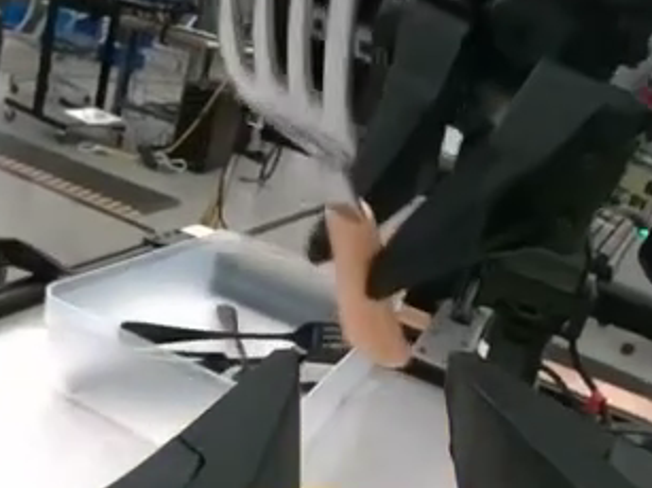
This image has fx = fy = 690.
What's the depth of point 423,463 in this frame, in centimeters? approximately 48.3 cm
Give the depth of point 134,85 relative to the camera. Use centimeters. approximately 494.8 cm
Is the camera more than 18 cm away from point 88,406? yes
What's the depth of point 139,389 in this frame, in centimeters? approximately 42.3 cm
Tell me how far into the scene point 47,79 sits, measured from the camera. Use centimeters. approximately 437.7 cm
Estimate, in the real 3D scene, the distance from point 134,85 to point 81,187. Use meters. approximately 1.677 m
